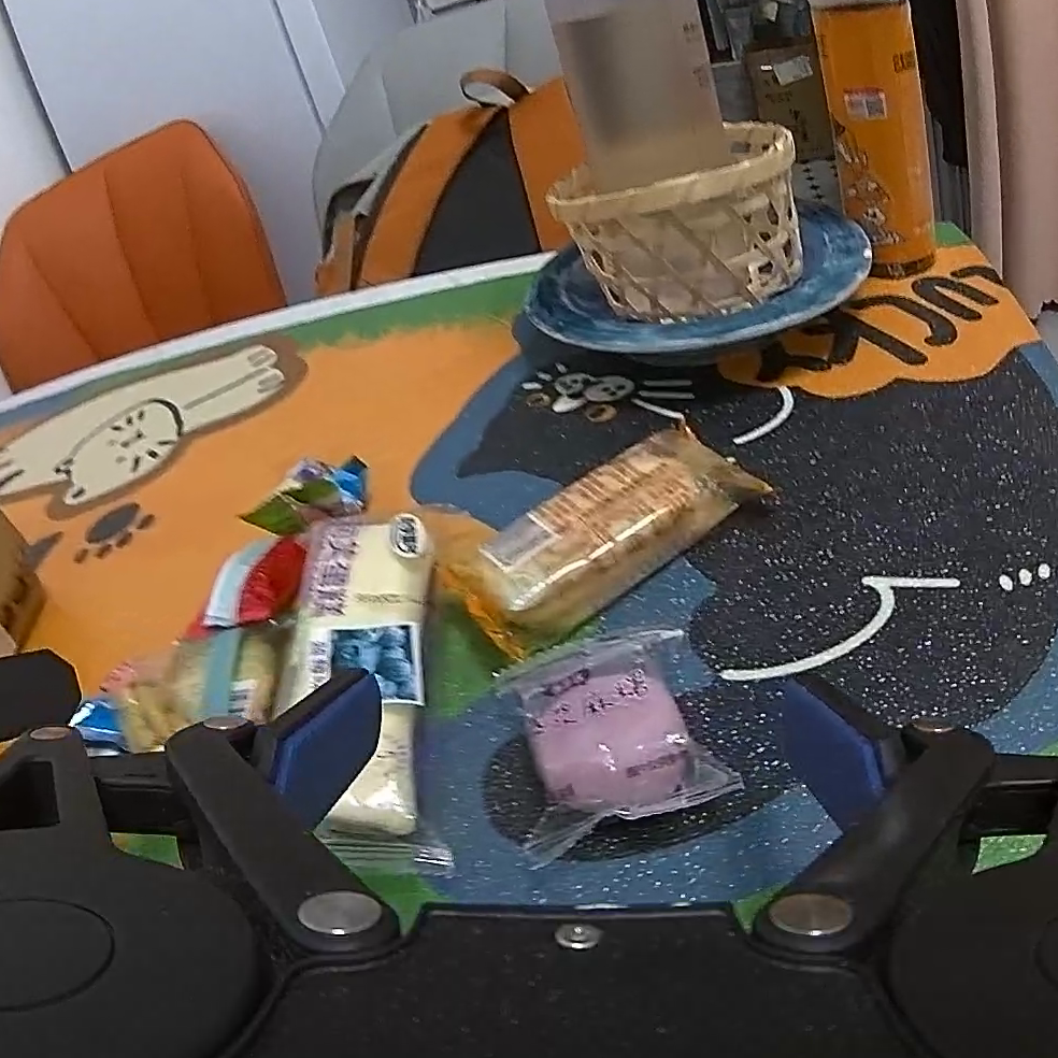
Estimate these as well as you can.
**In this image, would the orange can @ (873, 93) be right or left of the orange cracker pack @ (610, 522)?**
Right.

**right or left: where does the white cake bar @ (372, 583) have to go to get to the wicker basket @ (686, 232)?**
Right.

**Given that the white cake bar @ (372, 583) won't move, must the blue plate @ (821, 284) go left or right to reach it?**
Left.

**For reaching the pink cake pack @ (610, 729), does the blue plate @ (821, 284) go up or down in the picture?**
Down.

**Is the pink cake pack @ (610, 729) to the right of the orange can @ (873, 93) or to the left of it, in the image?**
Left.

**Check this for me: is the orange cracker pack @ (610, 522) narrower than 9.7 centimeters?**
Yes.

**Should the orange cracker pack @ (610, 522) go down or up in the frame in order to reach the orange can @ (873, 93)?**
Up.

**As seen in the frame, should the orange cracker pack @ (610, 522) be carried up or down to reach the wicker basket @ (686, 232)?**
Up.

